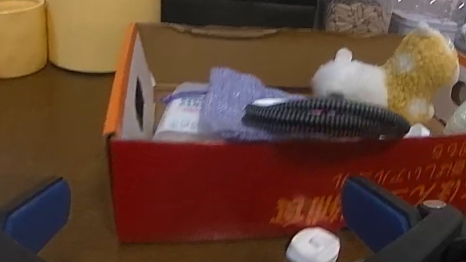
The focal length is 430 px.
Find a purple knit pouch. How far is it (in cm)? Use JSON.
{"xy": [232, 99], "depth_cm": 29.9}
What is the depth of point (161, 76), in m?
0.429
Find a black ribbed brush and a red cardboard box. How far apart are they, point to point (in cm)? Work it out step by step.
Black ribbed brush: pixel (324, 119), depth ≈ 19.0 cm
Red cardboard box: pixel (324, 178), depth ≈ 21.8 cm
Gap in the image plane ≈ 3.7 cm
Depth gap = 21.8 - 19.0 = 2.8 cm
Distance = √(gap in the image plane² + depth gap²) = √(3.7² + 2.8²) = 4.6 cm
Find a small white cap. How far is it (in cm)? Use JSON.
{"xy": [313, 253], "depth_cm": 21.4}
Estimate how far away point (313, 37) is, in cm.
43.1
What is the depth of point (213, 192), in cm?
21.4
